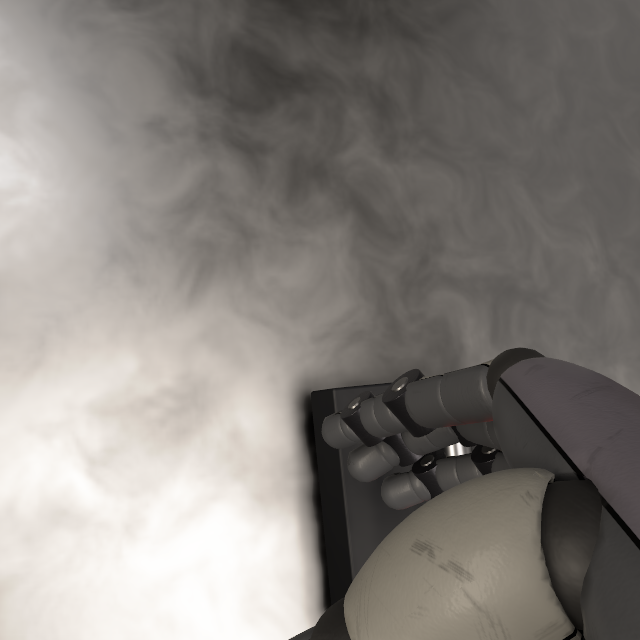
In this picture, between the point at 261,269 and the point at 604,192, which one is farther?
the point at 604,192

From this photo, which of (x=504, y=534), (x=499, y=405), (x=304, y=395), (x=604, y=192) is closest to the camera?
(x=504, y=534)

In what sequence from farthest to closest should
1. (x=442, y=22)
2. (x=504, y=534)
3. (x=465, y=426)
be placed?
1. (x=442, y=22)
2. (x=465, y=426)
3. (x=504, y=534)

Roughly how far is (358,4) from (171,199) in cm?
24.6

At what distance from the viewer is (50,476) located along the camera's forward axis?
0.352 m

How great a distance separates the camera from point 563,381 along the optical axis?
3.80 inches

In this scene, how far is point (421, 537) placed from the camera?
0.262 ft

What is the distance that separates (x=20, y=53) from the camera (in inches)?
15.23

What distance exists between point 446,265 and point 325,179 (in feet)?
0.405

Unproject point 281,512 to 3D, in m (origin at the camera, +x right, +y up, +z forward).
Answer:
(-0.027, -0.134, 0.396)

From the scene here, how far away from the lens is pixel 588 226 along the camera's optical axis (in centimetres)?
53.6

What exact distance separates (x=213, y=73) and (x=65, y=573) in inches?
14.20

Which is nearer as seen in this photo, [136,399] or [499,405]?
[499,405]

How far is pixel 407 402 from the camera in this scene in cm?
14.6

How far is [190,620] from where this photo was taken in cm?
36.5

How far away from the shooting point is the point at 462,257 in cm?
48.2

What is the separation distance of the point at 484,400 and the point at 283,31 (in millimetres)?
424

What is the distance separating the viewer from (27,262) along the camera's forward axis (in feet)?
1.204

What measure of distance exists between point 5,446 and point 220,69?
306mm

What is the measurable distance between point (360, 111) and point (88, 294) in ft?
0.858

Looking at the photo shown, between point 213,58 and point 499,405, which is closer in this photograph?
point 499,405

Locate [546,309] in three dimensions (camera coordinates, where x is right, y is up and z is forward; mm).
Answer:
(201, 9, 503)

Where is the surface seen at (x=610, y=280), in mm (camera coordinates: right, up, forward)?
(273, 37, 534)
